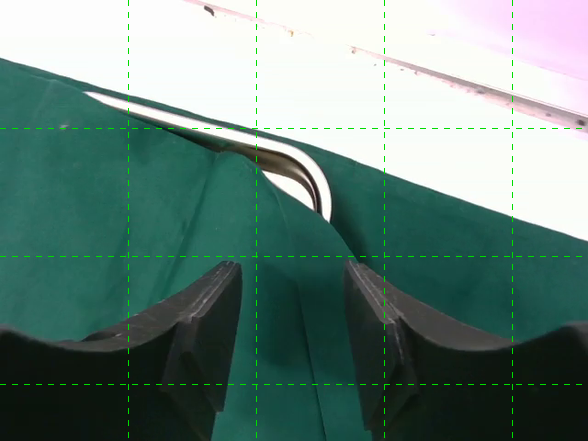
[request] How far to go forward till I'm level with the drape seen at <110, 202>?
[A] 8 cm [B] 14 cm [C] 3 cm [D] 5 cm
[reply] [D] 5 cm
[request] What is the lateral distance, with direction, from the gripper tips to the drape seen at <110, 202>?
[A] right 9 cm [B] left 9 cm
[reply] [B] left 9 cm
